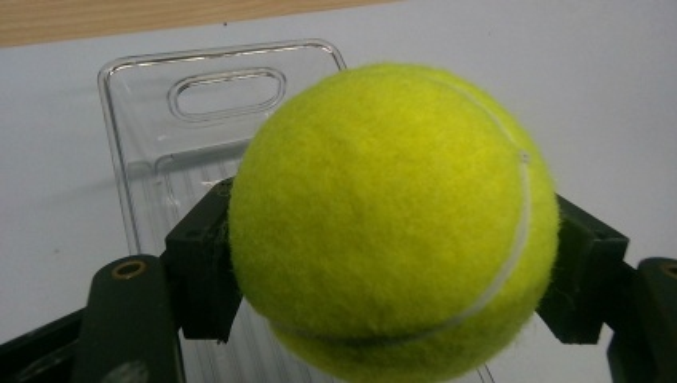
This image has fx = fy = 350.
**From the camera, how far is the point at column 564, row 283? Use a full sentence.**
The point at column 564, row 283 sits 7.9 centimetres from the camera.

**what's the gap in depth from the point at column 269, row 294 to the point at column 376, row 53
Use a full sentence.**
Relative to the camera, the point at column 376, row 53 is deeper than the point at column 269, row 294 by 21.3 centimetres.

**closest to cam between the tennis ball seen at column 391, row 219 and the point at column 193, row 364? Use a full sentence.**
The tennis ball seen at column 391, row 219 and the point at column 193, row 364 differ in depth, and the closer of them is the tennis ball seen at column 391, row 219.

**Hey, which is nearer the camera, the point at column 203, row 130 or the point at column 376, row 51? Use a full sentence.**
In the comparison between the point at column 203, row 130 and the point at column 376, row 51, the closer to the camera is the point at column 203, row 130.

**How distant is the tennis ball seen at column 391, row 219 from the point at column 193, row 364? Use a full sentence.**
The real-world distance between the point at column 193, row 364 and the tennis ball seen at column 391, row 219 is approximately 16.3 centimetres.

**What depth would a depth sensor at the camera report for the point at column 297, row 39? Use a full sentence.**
The range from the camera to the point at column 297, row 39 is 26.8 centimetres.

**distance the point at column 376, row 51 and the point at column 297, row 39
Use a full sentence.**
The segment joining the point at column 376, row 51 and the point at column 297, row 39 has a length of 6.3 centimetres.

